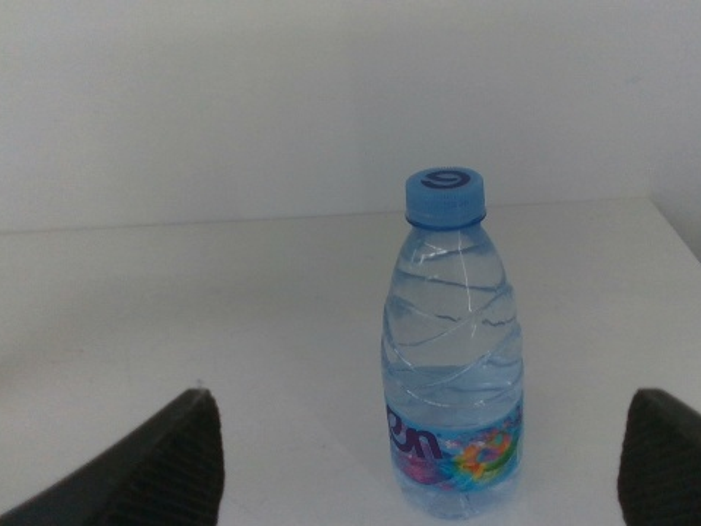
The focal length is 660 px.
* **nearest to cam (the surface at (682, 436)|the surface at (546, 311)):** surface at (682, 436)
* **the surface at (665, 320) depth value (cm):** 44.9
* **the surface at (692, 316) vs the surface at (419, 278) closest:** surface at (419, 278)
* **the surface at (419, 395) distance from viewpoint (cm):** 28.0
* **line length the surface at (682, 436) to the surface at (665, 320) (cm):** 39.4
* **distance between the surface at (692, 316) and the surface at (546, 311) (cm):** 9.9
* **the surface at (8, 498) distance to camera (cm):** 35.8
